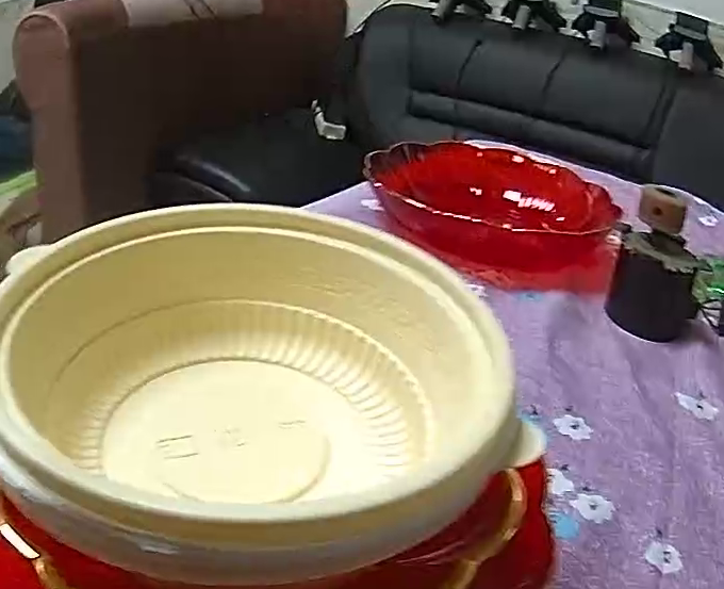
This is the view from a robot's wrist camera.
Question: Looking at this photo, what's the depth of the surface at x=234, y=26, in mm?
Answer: It's 1472 millimetres away.

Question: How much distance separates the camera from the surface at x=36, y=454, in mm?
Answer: It's about 120 millimetres away.

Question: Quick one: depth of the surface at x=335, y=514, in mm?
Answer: The camera is 116 millimetres from the surface at x=335, y=514.

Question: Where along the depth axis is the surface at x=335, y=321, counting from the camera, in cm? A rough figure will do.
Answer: Estimated at 23 centimetres.

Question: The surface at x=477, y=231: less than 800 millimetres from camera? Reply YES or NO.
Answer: YES

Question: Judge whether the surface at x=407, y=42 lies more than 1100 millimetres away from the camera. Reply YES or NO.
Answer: YES

